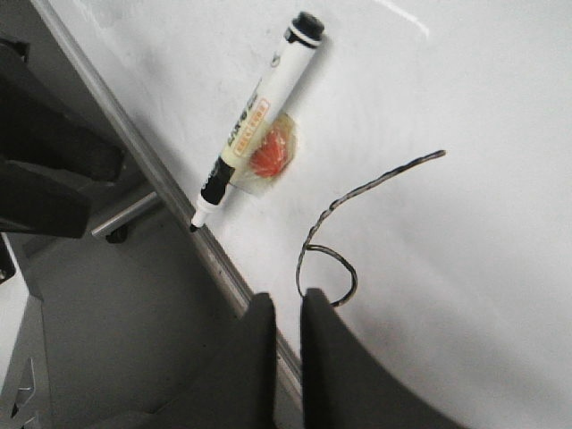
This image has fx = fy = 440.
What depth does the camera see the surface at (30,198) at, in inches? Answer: 7 in.
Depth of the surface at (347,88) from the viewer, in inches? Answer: 8 in.
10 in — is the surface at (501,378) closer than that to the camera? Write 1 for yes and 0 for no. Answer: 1
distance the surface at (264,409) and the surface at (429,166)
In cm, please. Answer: 14 cm.
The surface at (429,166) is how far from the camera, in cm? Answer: 18 cm.
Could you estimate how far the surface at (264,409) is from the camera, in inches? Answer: 3 in.
